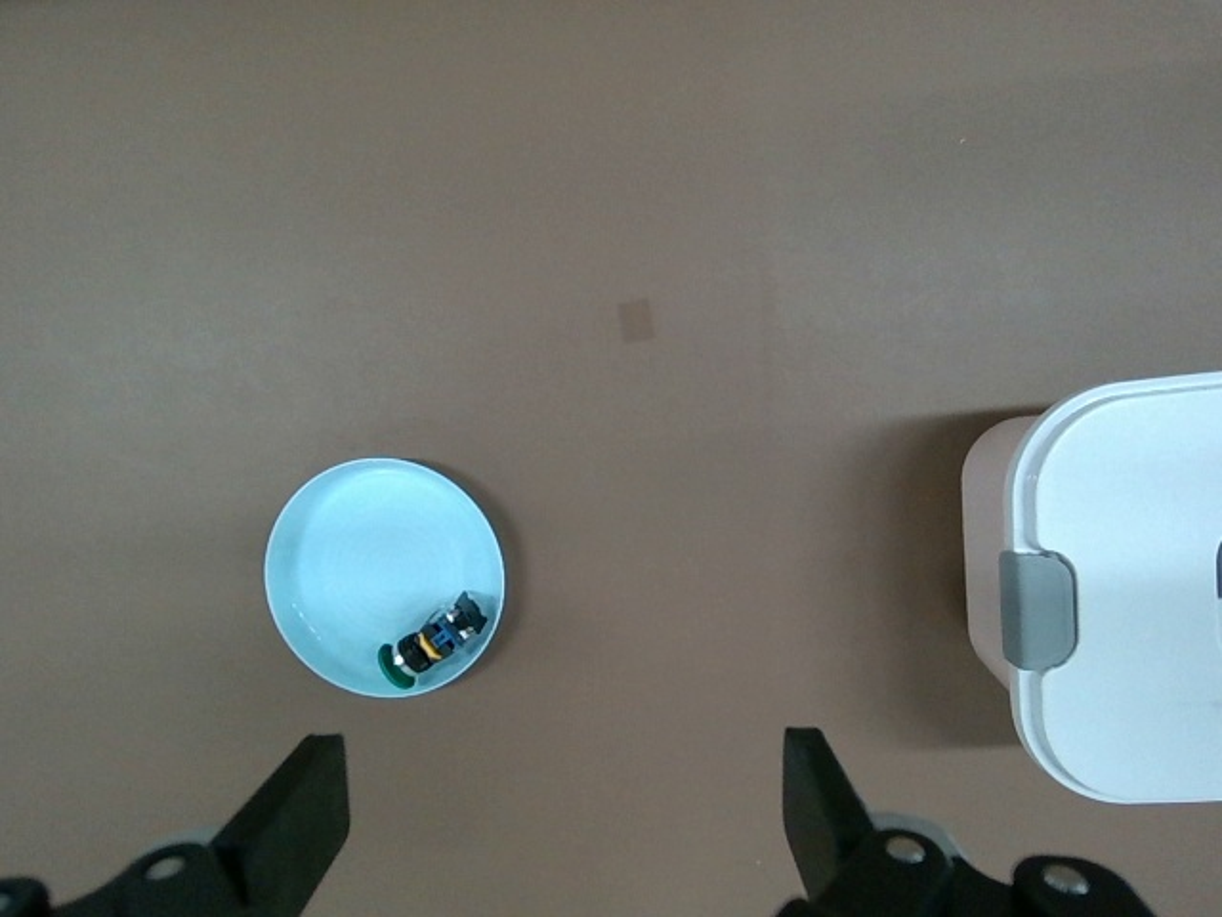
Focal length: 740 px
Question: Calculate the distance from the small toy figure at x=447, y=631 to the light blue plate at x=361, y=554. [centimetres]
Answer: 9.8

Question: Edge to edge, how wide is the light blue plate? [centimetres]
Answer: 18.5

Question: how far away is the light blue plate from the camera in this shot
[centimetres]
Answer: 57.5

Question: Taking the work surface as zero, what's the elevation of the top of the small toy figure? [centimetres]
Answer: 3.9

